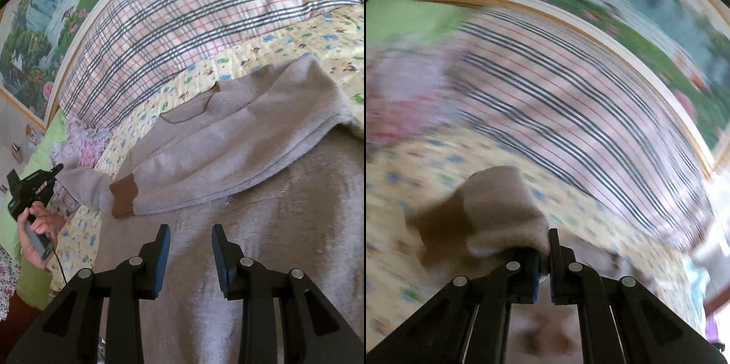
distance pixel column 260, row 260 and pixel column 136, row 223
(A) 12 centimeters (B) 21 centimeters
B

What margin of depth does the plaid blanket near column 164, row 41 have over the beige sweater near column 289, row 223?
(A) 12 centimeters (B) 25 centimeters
B

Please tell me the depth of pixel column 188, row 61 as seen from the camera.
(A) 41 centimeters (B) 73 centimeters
A

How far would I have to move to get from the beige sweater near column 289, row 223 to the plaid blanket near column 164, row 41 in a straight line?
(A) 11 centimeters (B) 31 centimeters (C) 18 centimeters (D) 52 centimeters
D

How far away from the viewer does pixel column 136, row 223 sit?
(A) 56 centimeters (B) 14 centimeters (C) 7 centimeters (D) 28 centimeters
D

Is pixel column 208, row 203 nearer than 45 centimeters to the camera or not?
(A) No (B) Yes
B

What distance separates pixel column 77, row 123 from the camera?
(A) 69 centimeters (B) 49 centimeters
A

